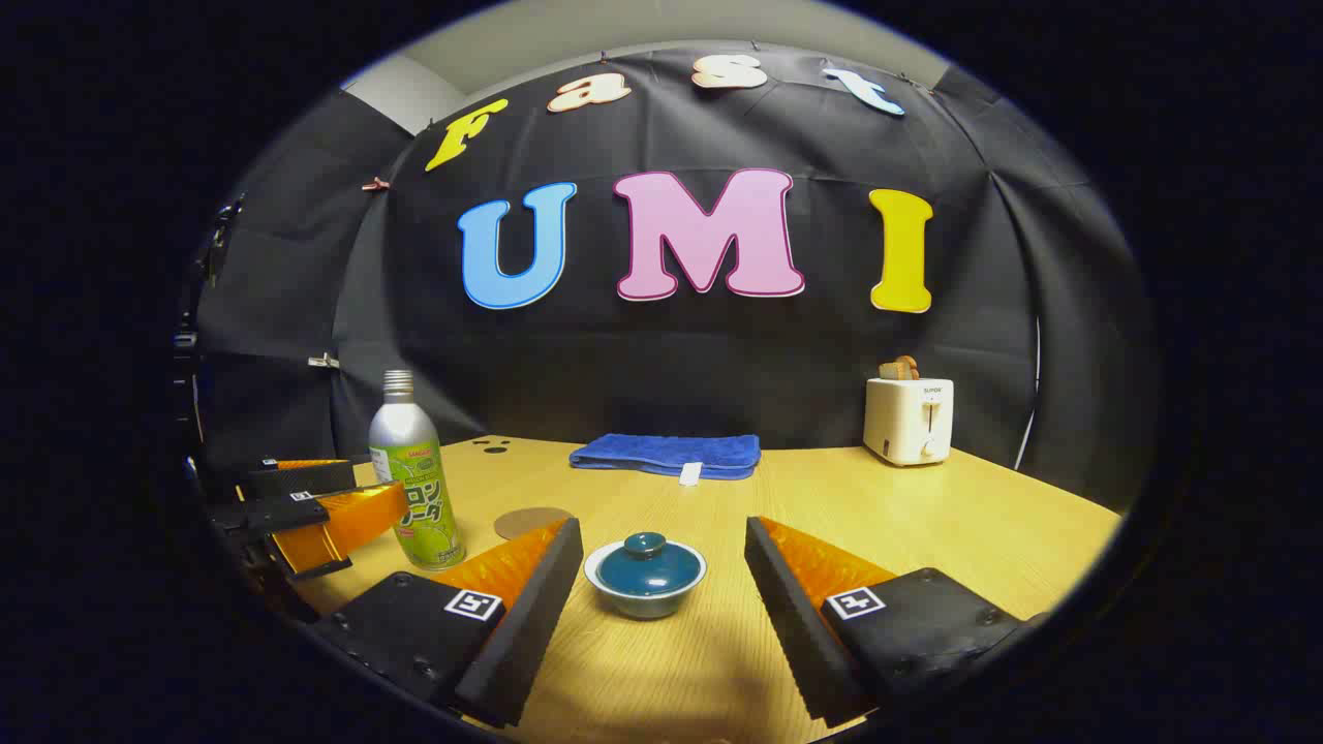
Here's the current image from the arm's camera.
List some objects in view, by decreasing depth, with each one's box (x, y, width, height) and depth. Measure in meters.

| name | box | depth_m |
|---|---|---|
| blue letter U | [458, 183, 119, 127] | 0.694 |
| blue towel | [570, 434, 191, 45] | 0.569 |
| pink letter M | [614, 168, 191, 133] | 0.564 |
| yellow letter I | [868, 189, 65, 124] | 0.539 |
| white toaster | [864, 378, 90, 87] | 0.448 |
| brown round coaster | [494, 507, 78, 32] | 0.318 |
| green aluminum bottle | [368, 370, 97, 201] | 0.183 |
| teal lidded bowl | [584, 532, 123, 87] | 0.165 |

